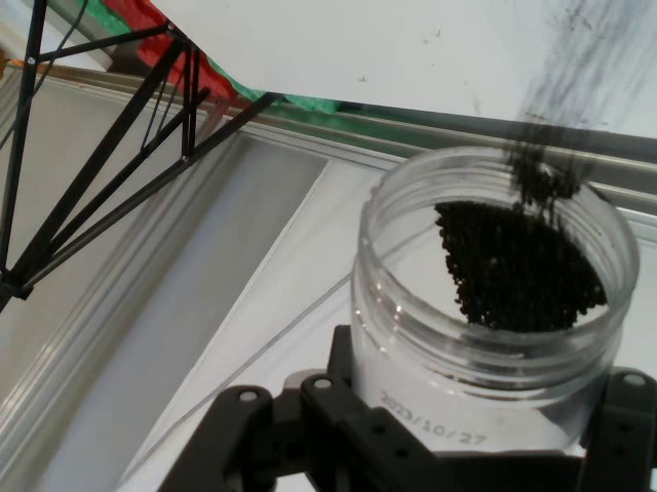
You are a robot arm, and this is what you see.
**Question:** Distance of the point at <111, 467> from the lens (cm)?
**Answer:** About 94.9 centimeters from the camera.

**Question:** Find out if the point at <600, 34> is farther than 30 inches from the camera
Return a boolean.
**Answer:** false

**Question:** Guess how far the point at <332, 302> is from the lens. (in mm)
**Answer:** Roughly 842 millimeters from the viewpoint.

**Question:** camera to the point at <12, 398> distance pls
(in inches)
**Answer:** Looks like 42.3 inches.

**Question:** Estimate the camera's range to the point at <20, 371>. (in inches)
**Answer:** It's 48.3 inches away.

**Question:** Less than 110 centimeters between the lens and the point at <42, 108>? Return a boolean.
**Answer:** false

